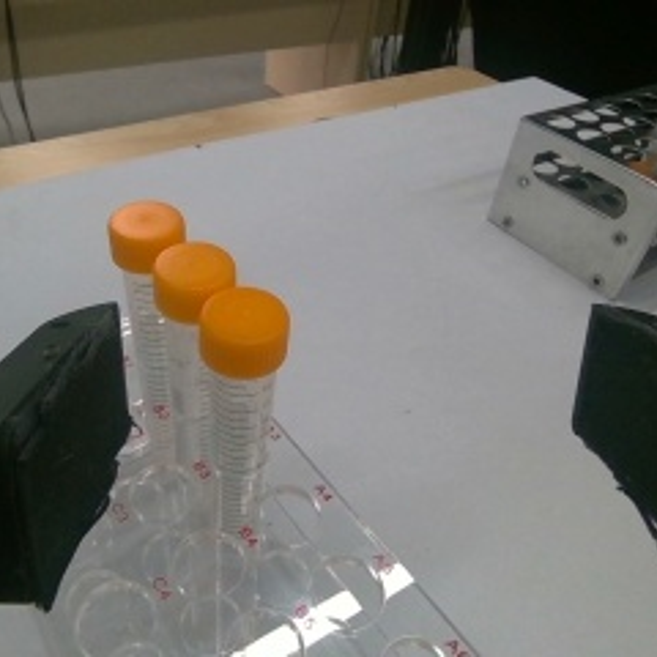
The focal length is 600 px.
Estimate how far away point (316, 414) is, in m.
0.272
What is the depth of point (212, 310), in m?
0.135
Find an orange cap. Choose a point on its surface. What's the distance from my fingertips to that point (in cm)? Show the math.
Where the fingertips would meet: pixel (342, 338), depth ≈ 11.2 cm
Orange cap: pixel (245, 310), depth ≈ 13.6 cm
Forward = object depth − fingertip depth = 13.6 − 11.2 = 2.4 cm
Right of the fingertips ≈ -2.0 cm
Down from the fingertips ≈ -0.6 cm
Straight-line distance = √(forward² + right² + down²) = √(2.4² + (-2.0)² + (-0.6)²) = 3.2 cm
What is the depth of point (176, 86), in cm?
228.8
